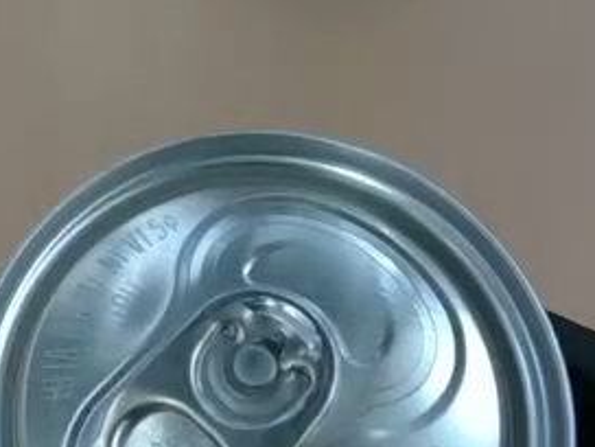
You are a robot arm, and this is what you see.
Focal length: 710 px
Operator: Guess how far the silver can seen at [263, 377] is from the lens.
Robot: Its depth is about 7.2 centimetres.
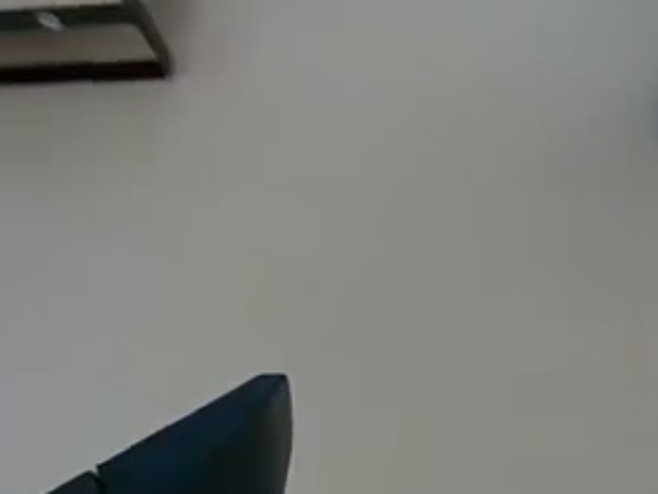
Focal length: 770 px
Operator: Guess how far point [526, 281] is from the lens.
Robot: Its depth is about 27.7 centimetres.
